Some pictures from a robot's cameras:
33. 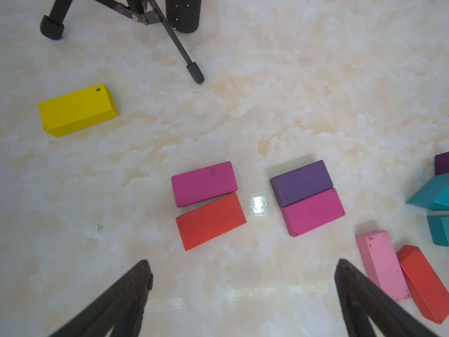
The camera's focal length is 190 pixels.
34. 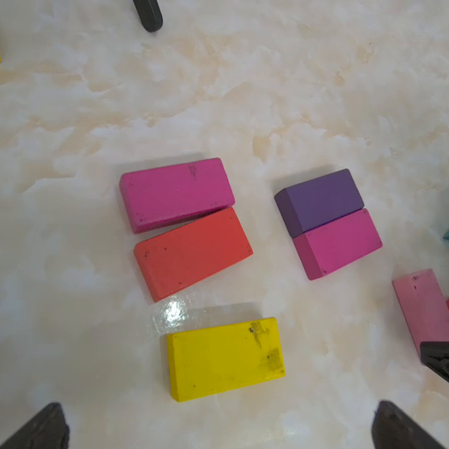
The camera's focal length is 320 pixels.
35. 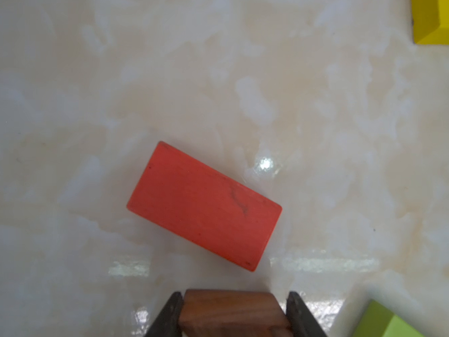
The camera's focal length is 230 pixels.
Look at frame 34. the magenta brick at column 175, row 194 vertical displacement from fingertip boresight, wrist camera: 3 cm up
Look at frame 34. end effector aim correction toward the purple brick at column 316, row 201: 6 cm right, then 2 cm up
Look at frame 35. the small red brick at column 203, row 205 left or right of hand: left
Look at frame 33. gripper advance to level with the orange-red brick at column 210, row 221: 7 cm
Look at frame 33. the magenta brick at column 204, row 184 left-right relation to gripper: left
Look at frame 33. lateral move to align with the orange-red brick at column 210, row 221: 3 cm left
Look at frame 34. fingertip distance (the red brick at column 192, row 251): 9 cm
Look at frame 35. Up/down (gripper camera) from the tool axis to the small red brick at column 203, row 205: up
